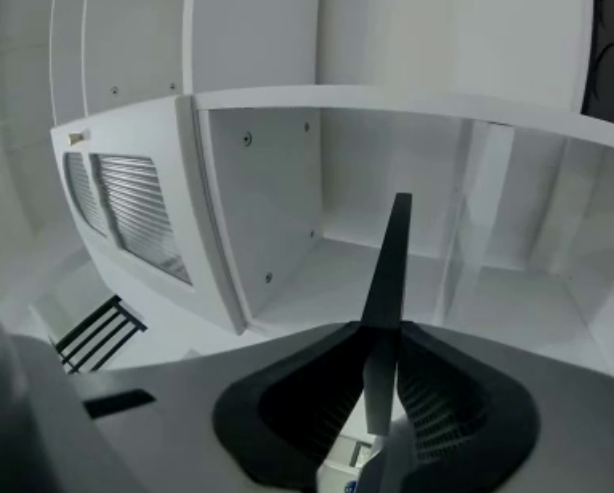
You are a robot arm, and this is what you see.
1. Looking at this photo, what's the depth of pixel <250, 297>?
12.6 in
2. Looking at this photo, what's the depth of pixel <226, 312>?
12.5 in
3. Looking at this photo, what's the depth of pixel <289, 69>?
11.3 in
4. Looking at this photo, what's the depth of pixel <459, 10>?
7.5 in
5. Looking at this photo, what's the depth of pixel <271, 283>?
13.9 in
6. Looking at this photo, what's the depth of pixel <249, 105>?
7.0 in
